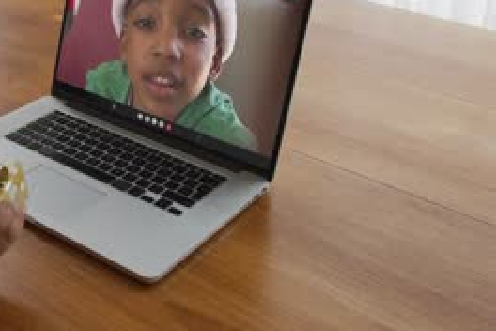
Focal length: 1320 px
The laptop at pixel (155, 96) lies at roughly 1.51 m from the camera.
